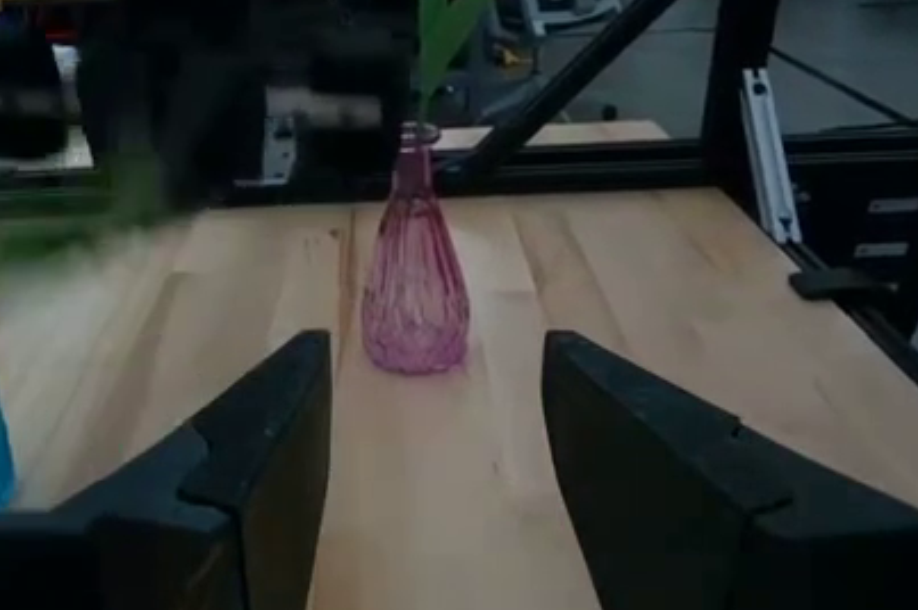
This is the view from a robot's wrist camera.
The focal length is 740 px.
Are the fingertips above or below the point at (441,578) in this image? The fingertips appear above the point at (441,578) in the image.
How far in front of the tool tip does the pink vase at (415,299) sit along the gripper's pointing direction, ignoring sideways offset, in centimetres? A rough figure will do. ~29 centimetres.
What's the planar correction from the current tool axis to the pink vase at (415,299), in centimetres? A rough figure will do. Right: 1 centimetre, down: 12 centimetres.
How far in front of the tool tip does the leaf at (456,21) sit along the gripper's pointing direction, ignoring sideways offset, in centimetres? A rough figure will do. ~28 centimetres.
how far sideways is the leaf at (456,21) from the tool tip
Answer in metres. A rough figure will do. Right: 0.03 metres.
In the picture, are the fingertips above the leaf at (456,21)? No.
